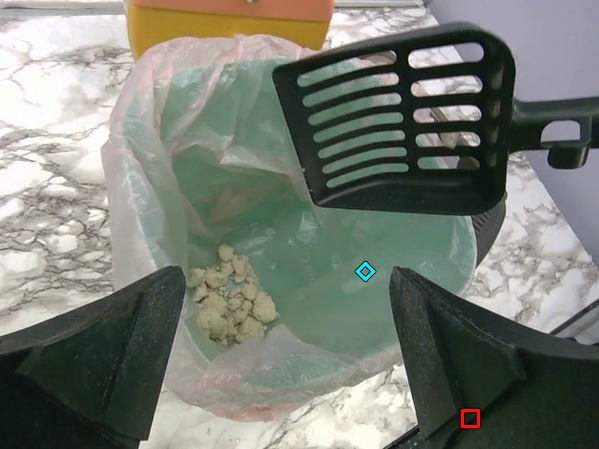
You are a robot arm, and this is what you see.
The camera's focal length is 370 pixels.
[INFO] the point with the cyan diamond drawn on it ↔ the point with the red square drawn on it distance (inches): 10.5
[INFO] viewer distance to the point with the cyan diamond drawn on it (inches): 13.5
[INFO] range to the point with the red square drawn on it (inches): 3.1
